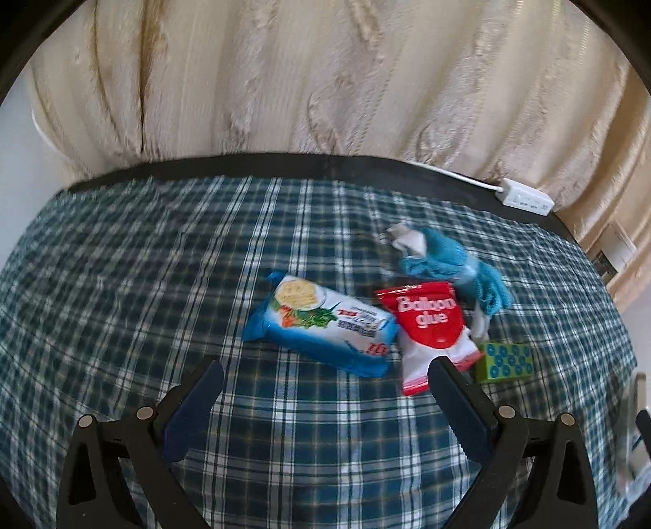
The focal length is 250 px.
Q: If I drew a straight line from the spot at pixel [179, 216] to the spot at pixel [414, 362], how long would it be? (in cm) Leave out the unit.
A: 25.9
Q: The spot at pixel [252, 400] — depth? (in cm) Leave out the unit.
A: 13.6
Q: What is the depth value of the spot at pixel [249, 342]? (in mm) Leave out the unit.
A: 159
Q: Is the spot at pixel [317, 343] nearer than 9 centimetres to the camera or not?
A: Nope
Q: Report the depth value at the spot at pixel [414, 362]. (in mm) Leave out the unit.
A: 147
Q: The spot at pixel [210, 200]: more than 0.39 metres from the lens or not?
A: Nope
